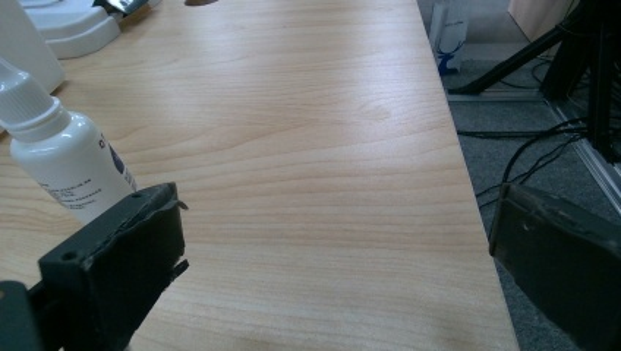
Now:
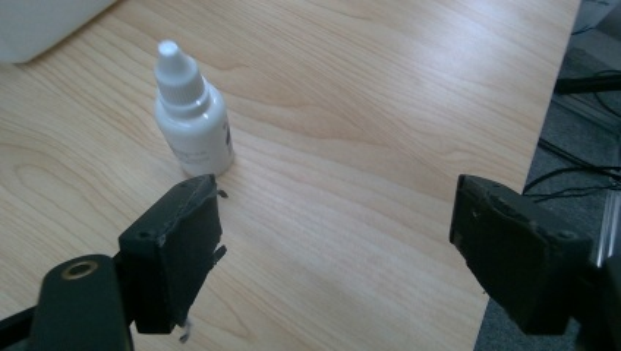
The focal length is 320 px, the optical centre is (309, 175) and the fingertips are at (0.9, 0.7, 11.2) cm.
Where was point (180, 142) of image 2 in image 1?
[52, 175]
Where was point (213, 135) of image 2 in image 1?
[87, 153]
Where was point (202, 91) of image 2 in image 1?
[51, 104]
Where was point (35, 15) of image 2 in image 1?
out of view
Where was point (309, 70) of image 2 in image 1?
[205, 106]
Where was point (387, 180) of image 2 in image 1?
[313, 150]
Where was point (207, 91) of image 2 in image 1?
[57, 105]
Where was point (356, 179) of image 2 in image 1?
[281, 161]
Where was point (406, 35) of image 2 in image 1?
[286, 53]
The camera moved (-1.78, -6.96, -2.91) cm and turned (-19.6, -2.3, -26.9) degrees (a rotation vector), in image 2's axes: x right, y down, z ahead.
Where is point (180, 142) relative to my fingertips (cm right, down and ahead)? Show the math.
In image 1: (52, 175)
Lens distortion: small
Corrected for the turn = (52, 175) rotated by (19.6, 2.3, 26.9) degrees = (98, -62)
Disparity in y = -62 − 142 = -204 px
Pixels from centre = -62 − 175 = -237 px
Depth = (focal length × move down − pixels from centre × move ahead) ÷ disparity = (320 × (-6.96) − (-237) × (-2.91)) ÷ (-204) = (-2227.2 − 689.67) ÷ (-204) = -2916.87 ÷ (-204) = 14.3 cm
Right of the camera = (x − centre x) × depth ÷ focal length = (180 − 309) × 14.3 ÷ 320 = -5.8 cm
Down from the camera = (y − centre y) × depth ÷ focal length = (142 − 175) × 14.3 ÷ 320 = -1.5 cm
From the fingertips = (right, down, depth) − fingertips = (-5.8, -1.5, 14.3) − (0.9, 0.7, 11.2) = (-6.7, -2.2, 3.1) cm
Between the fingers? no
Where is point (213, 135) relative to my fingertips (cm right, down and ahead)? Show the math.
In image 1: (87, 153)
Lens distortion: small
Corrected for the turn = (87, 153) rotated by (19.6, 2.3, 26.9) degrees = (139, -70)
Disparity in y = -70 − 135 = -205 px
Pixels from centre = -70 − 175 = -245 px
Depth = (focal length × move down − pixels from centre × move ahead) ÷ disparity = (320 × (-6.96) − (-245) × (-2.91)) ÷ (-205) = (-2227.2 − 712.95) ÷ (-205) = -2940.15 ÷ (-205) = 14.3 cm
Right of the camera = (x − centre x) × depth ÷ focal length = (213 − 309) × 14.3 ÷ 320 = -4.3 cm
Down from the camera = (y − centre y) × depth ÷ focal length = (135 − 175) × 14.3 ÷ 320 = -1.8 cm
From the fingertips = (right, down, depth) − fingertips = (-4.3, -1.8, 14.3) − (0.9, 0.7, 11.2) = (-5.2, -2.5, 3.1) cm
Between the fingers? no
